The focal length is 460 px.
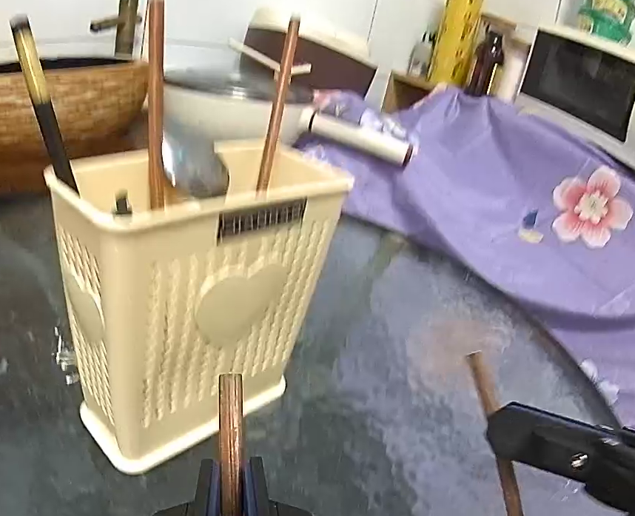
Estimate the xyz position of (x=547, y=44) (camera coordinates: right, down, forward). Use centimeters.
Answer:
(56.5, -53.4, 90.9)

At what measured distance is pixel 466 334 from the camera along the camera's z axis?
0.453 metres

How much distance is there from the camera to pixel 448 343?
16.78 inches

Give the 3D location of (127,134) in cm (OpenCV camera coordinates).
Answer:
(-34.0, -24.5, 77.9)

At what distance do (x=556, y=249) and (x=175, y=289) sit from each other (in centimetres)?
74.9

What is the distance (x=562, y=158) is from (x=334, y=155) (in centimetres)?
46.6

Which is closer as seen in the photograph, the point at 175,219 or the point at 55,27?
the point at 175,219

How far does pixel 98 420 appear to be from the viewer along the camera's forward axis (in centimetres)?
23.2

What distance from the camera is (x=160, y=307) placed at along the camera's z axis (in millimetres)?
176

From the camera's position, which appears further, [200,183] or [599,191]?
[599,191]

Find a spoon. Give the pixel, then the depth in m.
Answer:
[195, 167], 0.228 m

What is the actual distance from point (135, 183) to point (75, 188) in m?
0.039

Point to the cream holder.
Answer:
(204,292)

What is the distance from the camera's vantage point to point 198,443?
252 mm

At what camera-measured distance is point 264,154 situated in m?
0.270

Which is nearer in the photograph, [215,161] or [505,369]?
[215,161]

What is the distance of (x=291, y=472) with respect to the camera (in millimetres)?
251

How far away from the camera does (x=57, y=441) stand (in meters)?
0.221

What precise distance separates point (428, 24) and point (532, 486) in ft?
4.359
